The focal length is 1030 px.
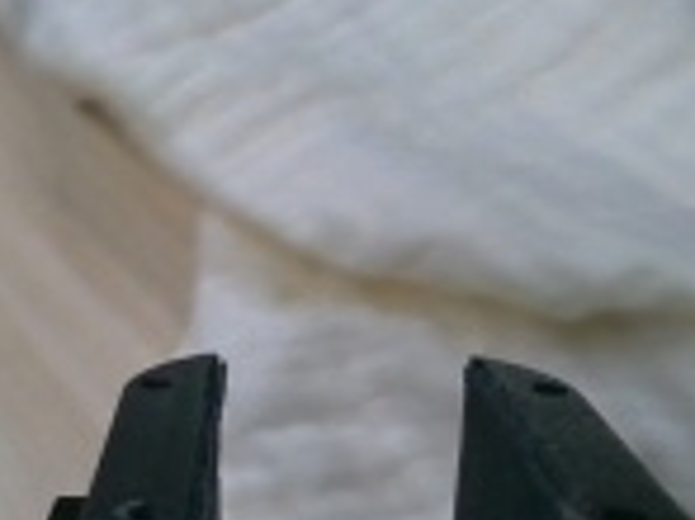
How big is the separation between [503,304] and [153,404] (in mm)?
96

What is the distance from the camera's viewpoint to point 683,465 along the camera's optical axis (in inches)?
6.13

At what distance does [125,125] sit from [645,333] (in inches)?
4.04

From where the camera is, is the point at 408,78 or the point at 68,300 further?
the point at 408,78

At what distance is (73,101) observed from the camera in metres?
0.204

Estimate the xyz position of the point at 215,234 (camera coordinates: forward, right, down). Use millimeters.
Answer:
(183, -24, -4)

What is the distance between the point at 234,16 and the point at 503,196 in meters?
0.070

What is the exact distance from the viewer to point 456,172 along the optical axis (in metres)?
0.189

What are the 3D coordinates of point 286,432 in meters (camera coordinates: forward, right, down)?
(0.161, -0.010, 0.027)

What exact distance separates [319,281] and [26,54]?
8.5cm

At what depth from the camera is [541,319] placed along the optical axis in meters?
0.171

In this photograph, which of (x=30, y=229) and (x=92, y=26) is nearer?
(x=30, y=229)

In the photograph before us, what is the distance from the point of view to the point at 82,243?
18.4cm

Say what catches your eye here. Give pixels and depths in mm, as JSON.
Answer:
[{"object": "cloth", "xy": [560, 101], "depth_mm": 197}]

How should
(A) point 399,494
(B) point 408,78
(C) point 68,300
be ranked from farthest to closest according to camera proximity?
(B) point 408,78
(C) point 68,300
(A) point 399,494

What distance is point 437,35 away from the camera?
0.208m

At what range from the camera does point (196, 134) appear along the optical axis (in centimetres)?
19.7

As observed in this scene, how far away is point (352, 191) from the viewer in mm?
186
